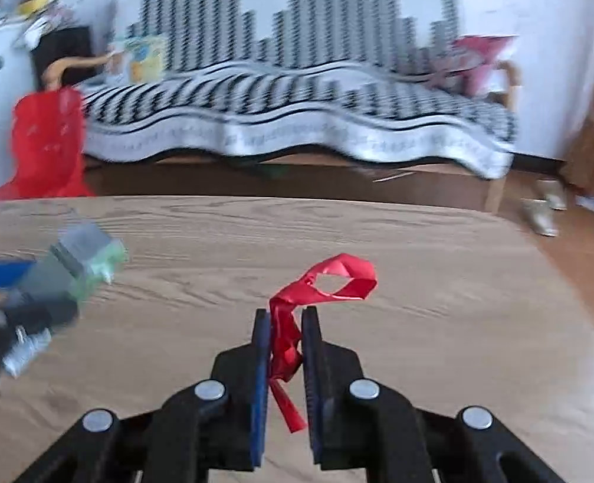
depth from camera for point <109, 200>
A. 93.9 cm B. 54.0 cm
B. 54.0 cm
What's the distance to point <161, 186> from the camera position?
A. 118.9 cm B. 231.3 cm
A. 118.9 cm
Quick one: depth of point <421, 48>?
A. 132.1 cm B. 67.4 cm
A. 132.1 cm
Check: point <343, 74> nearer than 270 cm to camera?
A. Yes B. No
A. Yes
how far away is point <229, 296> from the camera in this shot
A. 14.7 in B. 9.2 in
A. 14.7 in
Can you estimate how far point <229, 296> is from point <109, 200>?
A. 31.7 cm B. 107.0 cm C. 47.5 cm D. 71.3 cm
A. 31.7 cm
